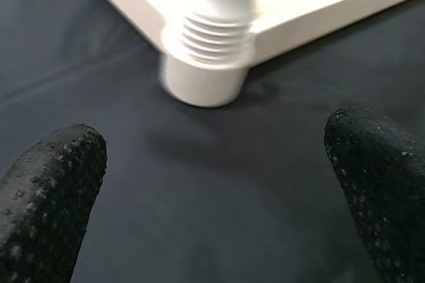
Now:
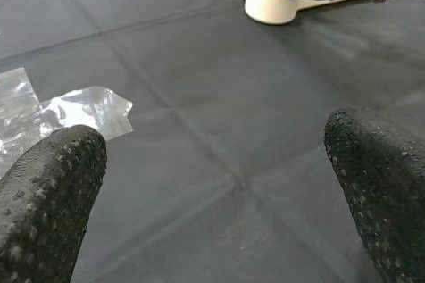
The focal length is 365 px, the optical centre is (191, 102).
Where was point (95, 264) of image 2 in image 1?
out of view
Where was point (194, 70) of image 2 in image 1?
hidden
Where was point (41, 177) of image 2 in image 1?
on the gripper
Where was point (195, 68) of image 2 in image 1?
hidden
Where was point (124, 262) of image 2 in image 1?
out of view
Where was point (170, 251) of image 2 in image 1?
out of view
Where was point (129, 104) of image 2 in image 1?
out of view
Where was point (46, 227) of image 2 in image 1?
on the gripper
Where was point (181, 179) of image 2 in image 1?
out of view
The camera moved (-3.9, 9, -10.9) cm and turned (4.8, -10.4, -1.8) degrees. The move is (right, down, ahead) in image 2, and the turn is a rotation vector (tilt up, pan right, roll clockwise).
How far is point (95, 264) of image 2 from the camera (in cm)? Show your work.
Same point in image 1: out of view, so can't triangulate
Estimated depth ≈ 18.6 cm
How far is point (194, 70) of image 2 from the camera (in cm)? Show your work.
Same point in image 1: hidden, so can't triangulate
Estimated depth ≈ 30.9 cm
